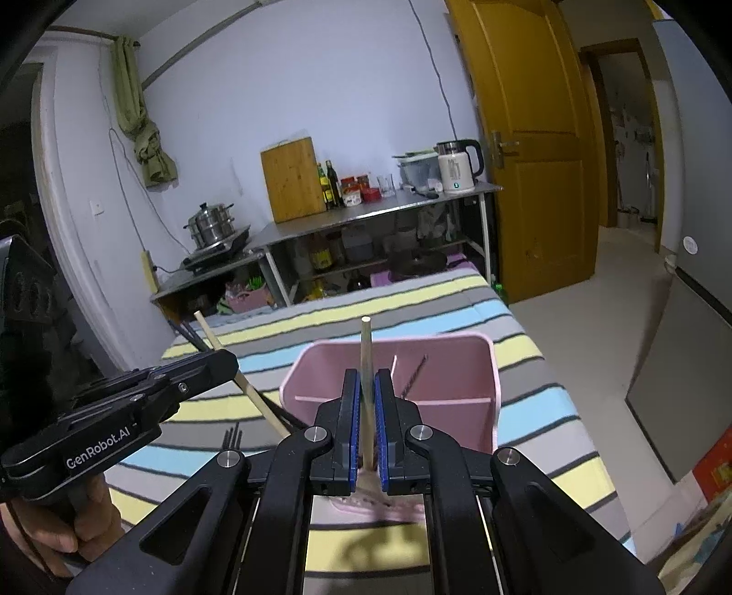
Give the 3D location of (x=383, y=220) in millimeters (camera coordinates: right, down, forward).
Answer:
(112, -482, 1526)

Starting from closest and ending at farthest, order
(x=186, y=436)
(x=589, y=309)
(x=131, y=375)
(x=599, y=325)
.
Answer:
1. (x=131, y=375)
2. (x=186, y=436)
3. (x=599, y=325)
4. (x=589, y=309)

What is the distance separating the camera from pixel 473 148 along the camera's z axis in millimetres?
1037

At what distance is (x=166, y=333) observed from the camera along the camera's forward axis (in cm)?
129.0

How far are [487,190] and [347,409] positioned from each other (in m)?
1.248

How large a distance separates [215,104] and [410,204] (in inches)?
51.32

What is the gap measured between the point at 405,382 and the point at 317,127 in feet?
5.048

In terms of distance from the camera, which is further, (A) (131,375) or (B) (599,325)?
(B) (599,325)

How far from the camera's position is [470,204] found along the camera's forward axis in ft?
4.671

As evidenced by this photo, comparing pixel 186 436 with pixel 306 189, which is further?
pixel 306 189

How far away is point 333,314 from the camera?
0.542 metres

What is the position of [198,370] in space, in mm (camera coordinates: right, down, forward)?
(-86, 33, 126)

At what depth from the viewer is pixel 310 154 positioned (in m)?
1.335

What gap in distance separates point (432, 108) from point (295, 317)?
1.439 metres

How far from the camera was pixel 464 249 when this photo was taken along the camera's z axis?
59.79 inches

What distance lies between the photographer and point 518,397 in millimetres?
273

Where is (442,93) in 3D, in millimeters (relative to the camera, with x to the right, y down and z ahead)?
(451, -1216, 1219)

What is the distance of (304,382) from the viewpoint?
22.0 cm

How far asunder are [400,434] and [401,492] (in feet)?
0.061

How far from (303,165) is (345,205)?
330 mm

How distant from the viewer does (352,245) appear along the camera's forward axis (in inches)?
59.64

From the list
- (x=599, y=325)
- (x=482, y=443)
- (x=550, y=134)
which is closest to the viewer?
(x=482, y=443)

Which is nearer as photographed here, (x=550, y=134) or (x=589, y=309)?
(x=550, y=134)
